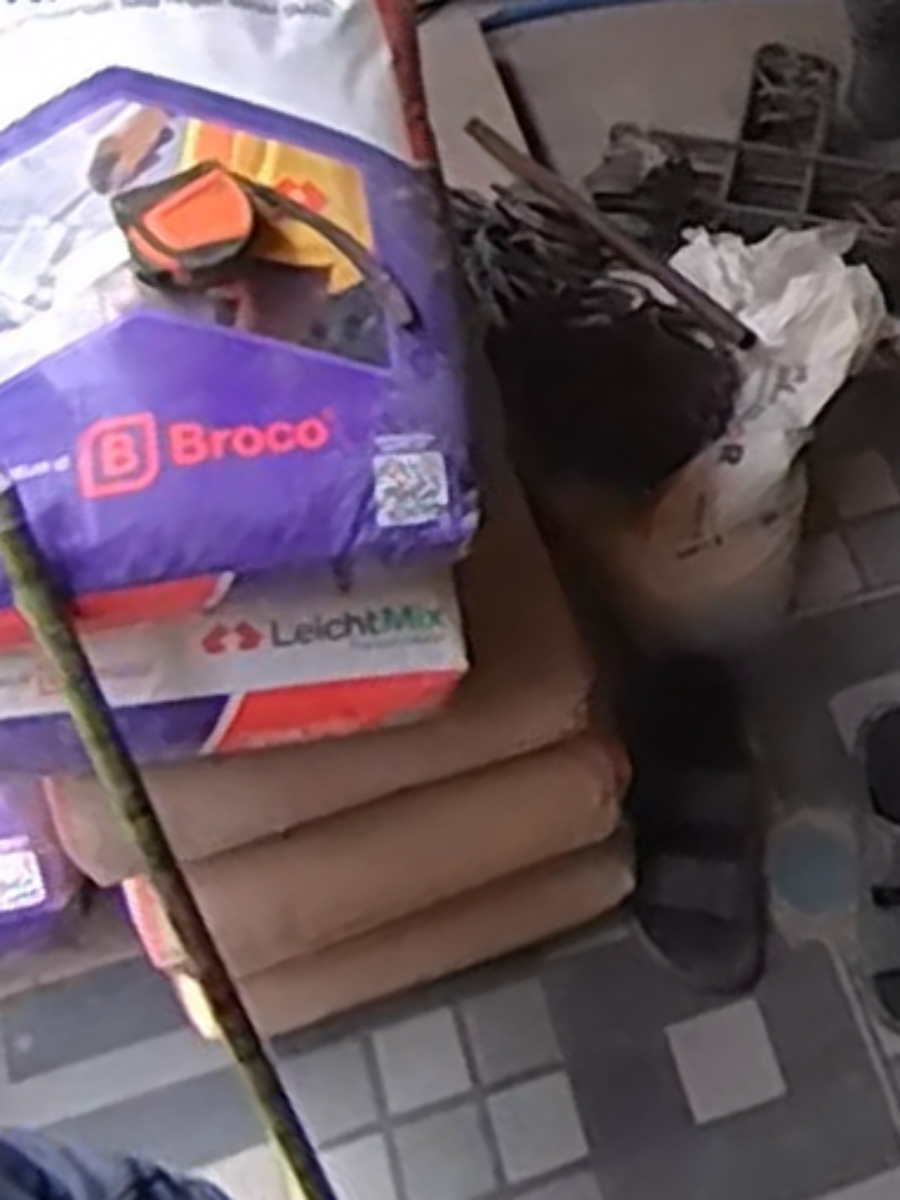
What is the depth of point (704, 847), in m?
1.472
